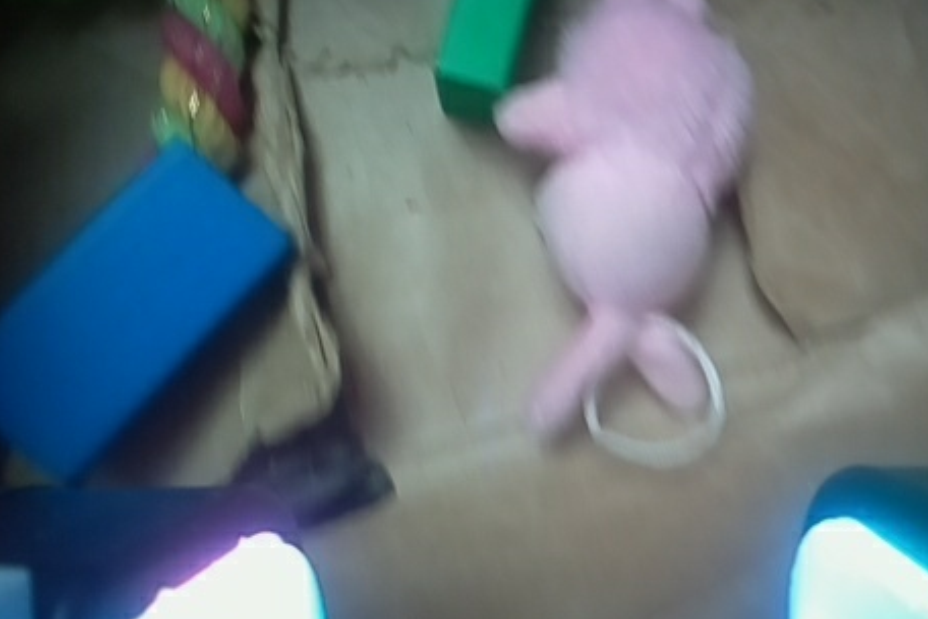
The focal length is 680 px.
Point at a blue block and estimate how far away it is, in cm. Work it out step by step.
Location: (171, 257)
Edges: (0, 437), (236, 192)
Size in pixels = √((236 − 0)² + (437 − 192)²) = 340 px
Actual size ≈ 6.4 cm
Distance from the camera = focal length × actual size / size in pixels = 680 × 6.4 / 340 = 12.8 cm
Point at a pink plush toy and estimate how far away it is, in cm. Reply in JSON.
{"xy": [642, 115], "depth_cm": 12.8}
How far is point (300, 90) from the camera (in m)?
0.159
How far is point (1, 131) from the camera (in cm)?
15.3
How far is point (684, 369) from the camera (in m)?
0.145
